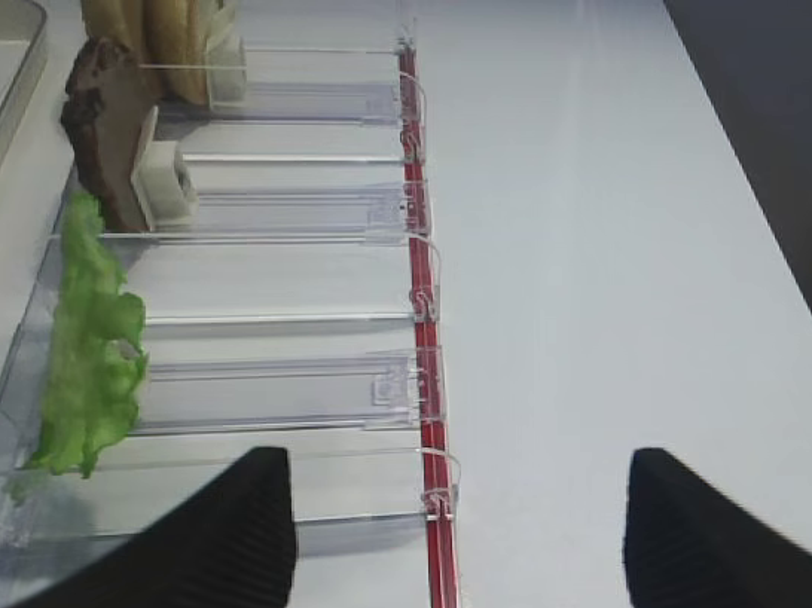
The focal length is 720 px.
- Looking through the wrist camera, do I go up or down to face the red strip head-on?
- down
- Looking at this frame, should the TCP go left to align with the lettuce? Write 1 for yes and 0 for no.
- 1
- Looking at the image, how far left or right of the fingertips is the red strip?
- left by 0.8 cm
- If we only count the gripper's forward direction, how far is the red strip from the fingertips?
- 13.6 cm
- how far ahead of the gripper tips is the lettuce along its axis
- 12.5 cm
